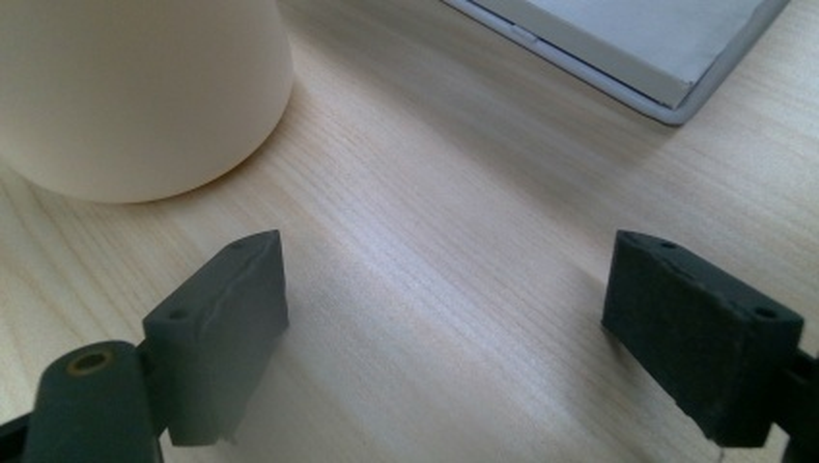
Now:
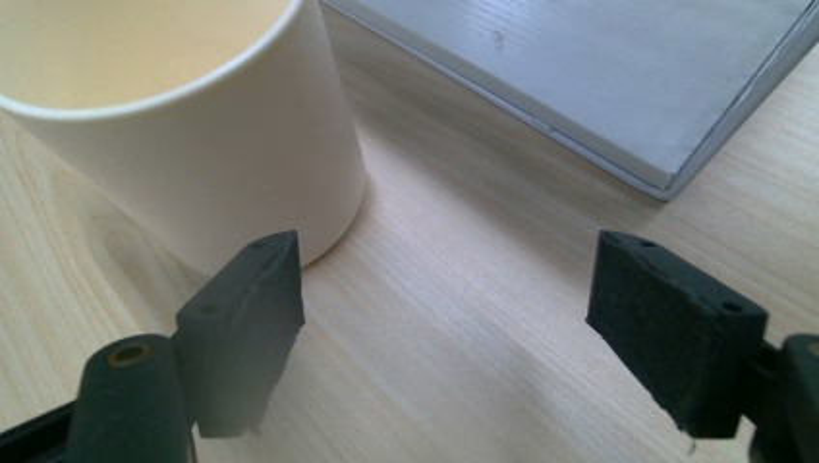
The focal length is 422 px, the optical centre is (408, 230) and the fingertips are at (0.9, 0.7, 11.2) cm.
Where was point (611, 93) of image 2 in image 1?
out of view
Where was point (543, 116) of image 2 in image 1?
[526, 22]
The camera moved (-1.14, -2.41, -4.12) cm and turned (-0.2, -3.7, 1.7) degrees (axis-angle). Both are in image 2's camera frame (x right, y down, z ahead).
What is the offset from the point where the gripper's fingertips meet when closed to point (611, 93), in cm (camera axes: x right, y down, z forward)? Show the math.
In image 1: out of view, so can't triangulate
Depth ≈ 17.6 cm
Right of the camera = (x - centre x) × depth / focal length = (611 - 408) × 17.6 / 422 = 8.5 cm
Down from the camera = (y - centre y) × depth / focal length = (93 - 230) × 17.6 / 422 = -5.7 cm
From the fingertips = (right, down, depth) - fingertips = (8.5, -5.7, 17.6) - (0.9, 0.7, 11.2) = (7.6, -6.4, 6.4) cm
Between the fingers? no
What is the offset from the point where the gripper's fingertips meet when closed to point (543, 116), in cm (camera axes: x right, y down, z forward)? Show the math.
In image 1: (526, 22)
Lens distortion: small
With the camera's turn undone = (526, 22) rotated by (0.2, 3.7, -1.7) degrees = (550, 12)
Shift in y = 12 - 116 = -104 px
Pixels from centre = 12 - 230 = -218 px
Depth = (focal length × move down - pixels from centre × move ahead) / shift = (422 × (-2.41) - (-218) × (-4.12)) / (-104) = (-1017.02 - 898.16) / (-104) = -1915.18 / (-104) = 18.4 cm
Right of the camera = (x - centre x) × depth / focal length = (543 - 408) × 18.4 / 422 = 5.9 cm
Down from the camera = (y - centre y) × depth / focal length = (116 - 230) × 18.4 / 422 = -5.0 cm
From the fingertips = (right, down, depth) - fingertips = (5.9, -5.0, 18.4) - (0.9, 0.7, 11.2) = (5.0, -5.7, 7.2) cm
Between the fingers? no
